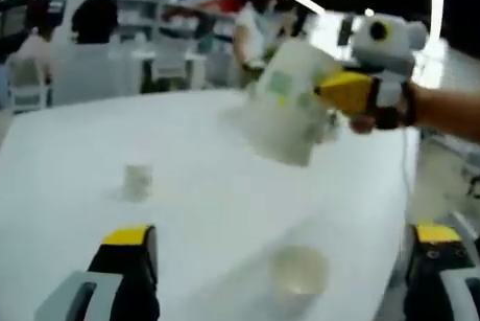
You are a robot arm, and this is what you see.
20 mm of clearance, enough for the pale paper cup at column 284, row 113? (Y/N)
N.
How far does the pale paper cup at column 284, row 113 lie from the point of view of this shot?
Close to 153 mm.
